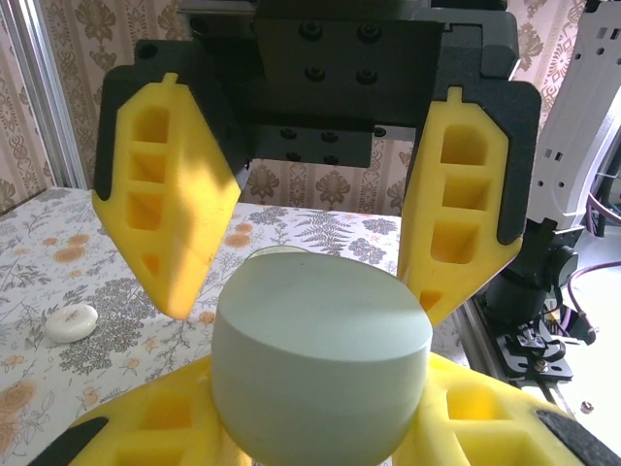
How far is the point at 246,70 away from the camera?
126 mm

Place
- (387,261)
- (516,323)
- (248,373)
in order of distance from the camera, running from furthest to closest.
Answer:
(387,261)
(516,323)
(248,373)

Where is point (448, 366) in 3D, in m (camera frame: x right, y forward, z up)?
(0.028, 0.079, -0.028)

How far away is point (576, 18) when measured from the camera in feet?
1.89

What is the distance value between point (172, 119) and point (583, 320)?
539 mm

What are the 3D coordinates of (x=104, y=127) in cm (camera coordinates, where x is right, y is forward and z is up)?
(-5.7, 10.2, 2.9)

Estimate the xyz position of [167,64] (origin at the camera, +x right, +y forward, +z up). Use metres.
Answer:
(-0.040, 0.103, 0.047)

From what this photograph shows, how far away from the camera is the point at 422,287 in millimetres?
90

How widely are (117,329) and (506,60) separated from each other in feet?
1.47

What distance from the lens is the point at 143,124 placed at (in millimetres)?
104

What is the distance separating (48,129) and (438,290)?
2.735ft

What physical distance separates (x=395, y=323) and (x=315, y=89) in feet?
0.28

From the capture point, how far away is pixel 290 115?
0.458ft

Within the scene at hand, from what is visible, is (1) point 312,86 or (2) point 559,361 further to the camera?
(2) point 559,361

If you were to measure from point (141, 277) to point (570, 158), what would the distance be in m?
0.39

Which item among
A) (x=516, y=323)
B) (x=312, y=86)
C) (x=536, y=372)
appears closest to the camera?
(x=312, y=86)

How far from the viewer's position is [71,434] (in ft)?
0.19

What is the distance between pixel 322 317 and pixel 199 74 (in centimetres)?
8.2

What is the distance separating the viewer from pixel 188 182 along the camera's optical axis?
0.10 meters

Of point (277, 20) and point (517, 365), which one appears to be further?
point (517, 365)

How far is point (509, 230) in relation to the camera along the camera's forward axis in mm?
88

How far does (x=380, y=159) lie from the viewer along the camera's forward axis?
707 millimetres

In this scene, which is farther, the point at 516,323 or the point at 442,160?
the point at 516,323
